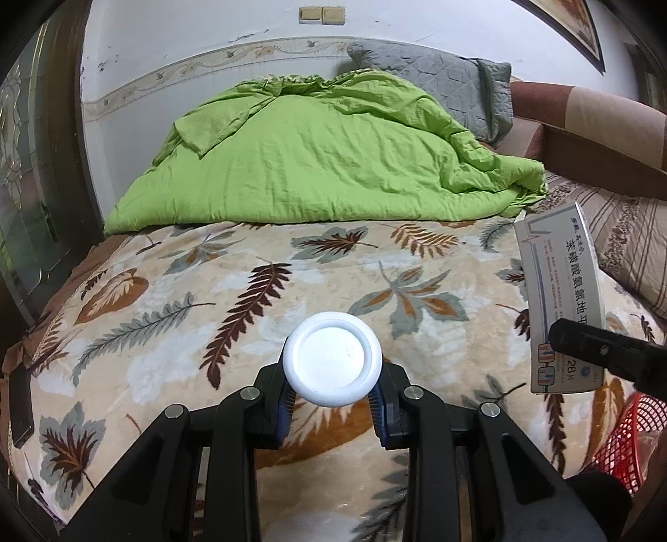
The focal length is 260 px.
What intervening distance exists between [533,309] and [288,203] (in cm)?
50.0

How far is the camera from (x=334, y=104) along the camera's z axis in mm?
698

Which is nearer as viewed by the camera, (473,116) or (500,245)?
(500,245)

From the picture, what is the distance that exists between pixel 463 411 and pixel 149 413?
10.14 inches

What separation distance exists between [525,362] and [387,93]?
30.84 inches

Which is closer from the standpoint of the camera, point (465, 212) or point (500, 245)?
point (500, 245)

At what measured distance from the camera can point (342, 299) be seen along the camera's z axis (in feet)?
1.098

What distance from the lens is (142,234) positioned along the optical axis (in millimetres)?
515

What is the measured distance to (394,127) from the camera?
641mm

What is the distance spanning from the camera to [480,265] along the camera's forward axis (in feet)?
1.289

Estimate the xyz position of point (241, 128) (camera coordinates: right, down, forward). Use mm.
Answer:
(-234, -386, 554)

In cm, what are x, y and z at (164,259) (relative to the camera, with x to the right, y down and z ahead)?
(-32.4, -3.4, 41.7)

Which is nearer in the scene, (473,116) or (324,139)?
(324,139)

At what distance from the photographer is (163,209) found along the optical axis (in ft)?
1.642

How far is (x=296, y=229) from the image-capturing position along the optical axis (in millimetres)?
530

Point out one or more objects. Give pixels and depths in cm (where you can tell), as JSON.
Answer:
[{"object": "white bottle", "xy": [332, 360], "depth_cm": 7.2}, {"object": "rumpled green duvet", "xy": [317, 159], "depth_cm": 58.4}, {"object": "red mesh basket", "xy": [625, 442]}, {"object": "leaf-print blanket", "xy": [234, 292], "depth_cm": 33.8}]

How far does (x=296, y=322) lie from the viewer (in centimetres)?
30.0

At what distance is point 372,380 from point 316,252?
383 millimetres
